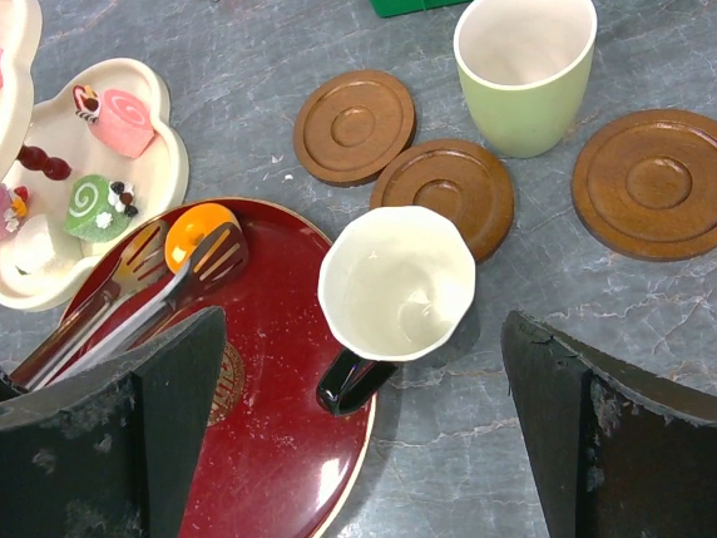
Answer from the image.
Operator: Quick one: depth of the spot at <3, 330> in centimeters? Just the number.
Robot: 49.3
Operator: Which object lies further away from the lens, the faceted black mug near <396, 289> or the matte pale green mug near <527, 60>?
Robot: matte pale green mug
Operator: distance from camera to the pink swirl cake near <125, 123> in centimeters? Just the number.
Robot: 46.8
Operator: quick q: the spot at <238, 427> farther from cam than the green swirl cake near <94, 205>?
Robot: No
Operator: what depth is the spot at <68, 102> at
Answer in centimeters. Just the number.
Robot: 55.2
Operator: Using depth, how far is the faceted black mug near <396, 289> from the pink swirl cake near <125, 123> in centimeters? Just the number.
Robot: 35.0
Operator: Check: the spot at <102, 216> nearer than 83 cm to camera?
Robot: Yes
